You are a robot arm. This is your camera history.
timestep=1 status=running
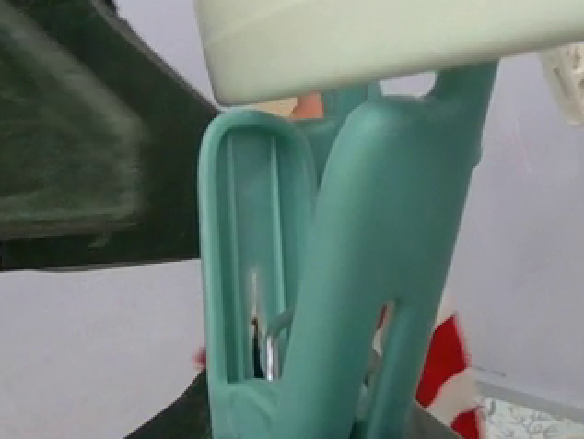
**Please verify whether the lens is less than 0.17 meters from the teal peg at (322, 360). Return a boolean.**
True

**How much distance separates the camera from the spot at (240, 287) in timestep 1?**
That's 0.089 meters.

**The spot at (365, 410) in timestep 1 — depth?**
The depth is 0.078 meters.

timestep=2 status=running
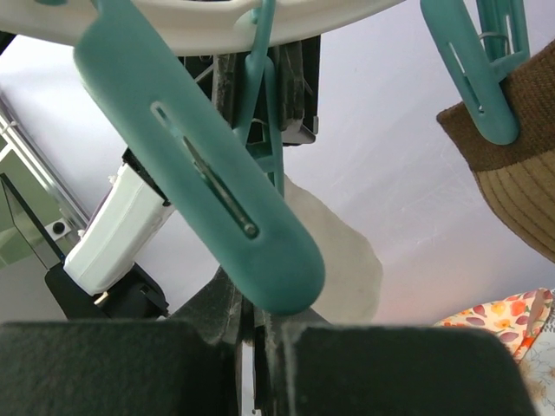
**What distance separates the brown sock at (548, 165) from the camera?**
About 0.136 meters.

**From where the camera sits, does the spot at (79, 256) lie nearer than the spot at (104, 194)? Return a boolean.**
True

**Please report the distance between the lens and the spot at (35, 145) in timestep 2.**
Estimated at 0.745 meters.

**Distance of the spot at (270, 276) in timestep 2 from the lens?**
Estimated at 0.065 meters.

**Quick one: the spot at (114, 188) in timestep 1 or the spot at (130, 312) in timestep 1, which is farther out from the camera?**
The spot at (130, 312) in timestep 1 is farther.

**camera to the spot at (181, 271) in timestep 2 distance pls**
Depth: 0.772 meters.

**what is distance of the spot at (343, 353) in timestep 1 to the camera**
Somewhere near 0.071 meters.

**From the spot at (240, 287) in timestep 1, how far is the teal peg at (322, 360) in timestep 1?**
Around 0.020 meters, point to point.

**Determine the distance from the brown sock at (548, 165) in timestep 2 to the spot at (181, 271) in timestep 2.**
Roughly 0.717 meters.

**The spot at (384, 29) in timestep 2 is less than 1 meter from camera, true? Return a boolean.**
True

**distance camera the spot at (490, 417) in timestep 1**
About 0.760 meters.

